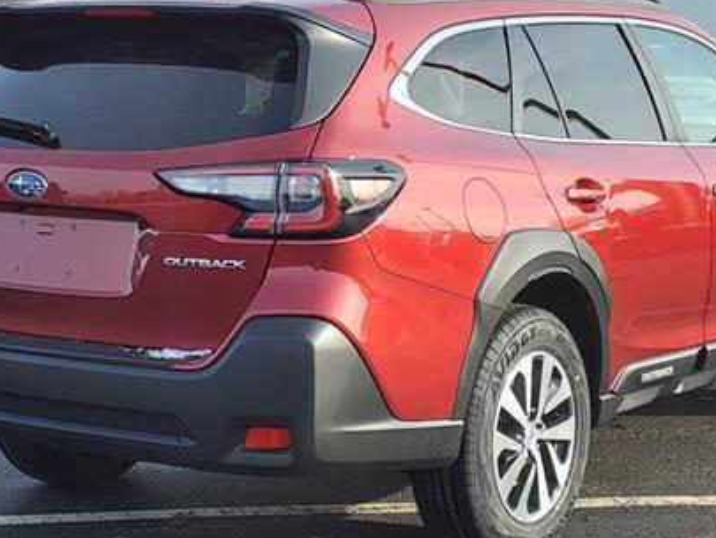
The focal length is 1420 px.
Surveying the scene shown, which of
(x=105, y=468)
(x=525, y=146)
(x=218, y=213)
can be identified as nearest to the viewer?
(x=218, y=213)

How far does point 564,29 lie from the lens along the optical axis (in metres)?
4.75

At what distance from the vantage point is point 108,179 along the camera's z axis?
3.76 meters

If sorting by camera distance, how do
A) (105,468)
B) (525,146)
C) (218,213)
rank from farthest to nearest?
1. (105,468)
2. (525,146)
3. (218,213)

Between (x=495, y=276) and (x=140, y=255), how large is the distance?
1.00m

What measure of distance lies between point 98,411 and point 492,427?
1125 millimetres

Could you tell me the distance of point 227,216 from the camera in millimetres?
3636

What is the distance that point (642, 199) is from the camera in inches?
184

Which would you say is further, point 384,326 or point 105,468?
point 105,468

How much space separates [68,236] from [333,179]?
772 millimetres

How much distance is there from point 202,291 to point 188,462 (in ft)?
1.48

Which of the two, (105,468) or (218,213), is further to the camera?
(105,468)

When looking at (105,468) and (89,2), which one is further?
(105,468)

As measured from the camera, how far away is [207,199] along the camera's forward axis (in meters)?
3.64

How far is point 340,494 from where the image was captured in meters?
5.05

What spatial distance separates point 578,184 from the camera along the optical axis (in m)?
4.42

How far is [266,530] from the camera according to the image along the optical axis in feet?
15.5

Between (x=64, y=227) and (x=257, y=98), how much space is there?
632 mm

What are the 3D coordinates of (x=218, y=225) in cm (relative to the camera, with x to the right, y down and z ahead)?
(-36, -11, 364)

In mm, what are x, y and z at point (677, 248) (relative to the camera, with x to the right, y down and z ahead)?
(1089, -69, 4827)

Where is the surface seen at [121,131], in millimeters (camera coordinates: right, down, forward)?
(-644, -373, 3858)

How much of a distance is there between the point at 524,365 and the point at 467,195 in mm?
580

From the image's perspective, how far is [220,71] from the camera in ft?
12.6
